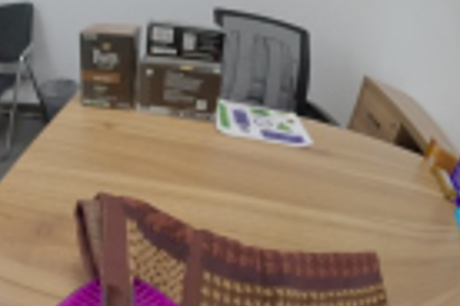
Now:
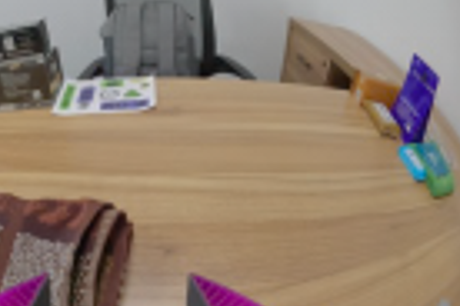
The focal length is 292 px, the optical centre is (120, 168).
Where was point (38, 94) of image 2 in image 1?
[203, 105]
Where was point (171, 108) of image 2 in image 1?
[322, 149]
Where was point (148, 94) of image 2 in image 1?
[299, 132]
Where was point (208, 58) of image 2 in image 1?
[301, 101]
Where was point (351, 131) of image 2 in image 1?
[430, 192]
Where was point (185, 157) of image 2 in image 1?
[349, 199]
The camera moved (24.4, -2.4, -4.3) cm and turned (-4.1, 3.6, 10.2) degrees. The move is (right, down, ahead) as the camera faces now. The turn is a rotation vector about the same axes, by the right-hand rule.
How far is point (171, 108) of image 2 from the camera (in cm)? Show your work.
Same point in image 1: (322, 149)
Lens distortion: too large to triangulate
Depth by eye ≈ 51.3 cm
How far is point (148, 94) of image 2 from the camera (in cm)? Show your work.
Same point in image 1: (299, 132)
Lens distortion: too large to triangulate
Depth by eye ≈ 54.9 cm
